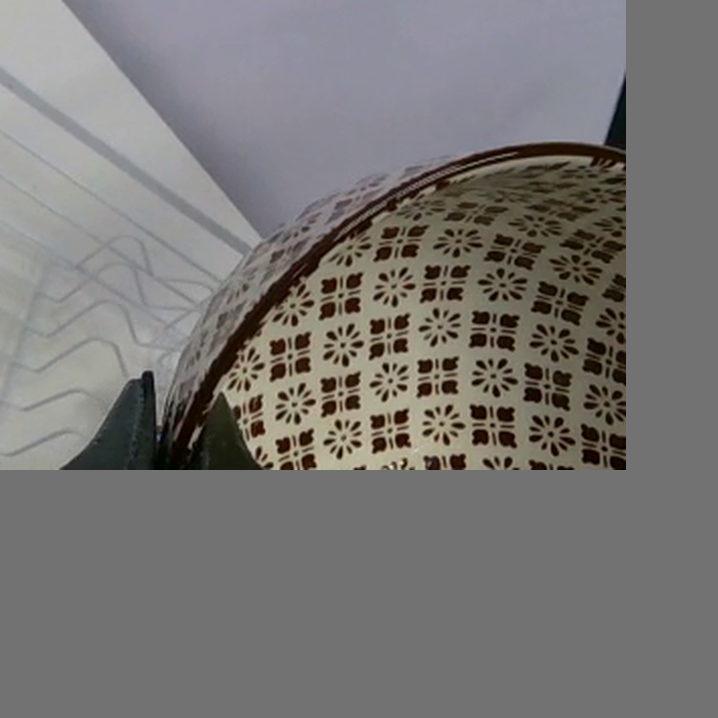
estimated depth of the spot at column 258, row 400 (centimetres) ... 16.4
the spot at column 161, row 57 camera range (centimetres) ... 80.3
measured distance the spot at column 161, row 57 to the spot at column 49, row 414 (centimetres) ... 42.7
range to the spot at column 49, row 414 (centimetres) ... 49.3
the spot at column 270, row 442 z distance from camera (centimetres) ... 16.7
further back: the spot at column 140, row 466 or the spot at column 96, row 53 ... spot at column 96, row 53
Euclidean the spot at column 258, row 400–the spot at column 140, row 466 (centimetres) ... 6.8
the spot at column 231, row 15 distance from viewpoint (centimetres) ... 76.5
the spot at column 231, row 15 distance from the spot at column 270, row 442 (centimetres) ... 65.3
